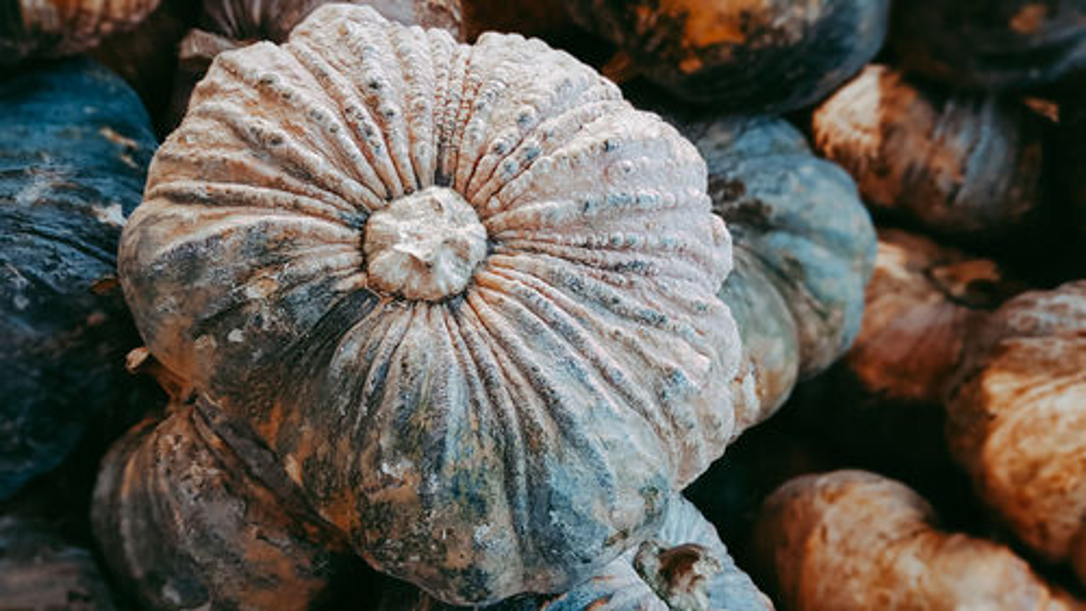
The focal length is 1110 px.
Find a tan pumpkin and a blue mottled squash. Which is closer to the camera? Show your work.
Tan pumpkin: at (209, 520), depth ≈ 38.0 cm
Blue mottled squash: at (785, 251), depth ≈ 50.7 cm
Compare the depths: 38.0 < 50.7
Closer to the camera: tan pumpkin
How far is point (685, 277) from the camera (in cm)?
35.9
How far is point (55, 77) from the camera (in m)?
0.440
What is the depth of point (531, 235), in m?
0.342
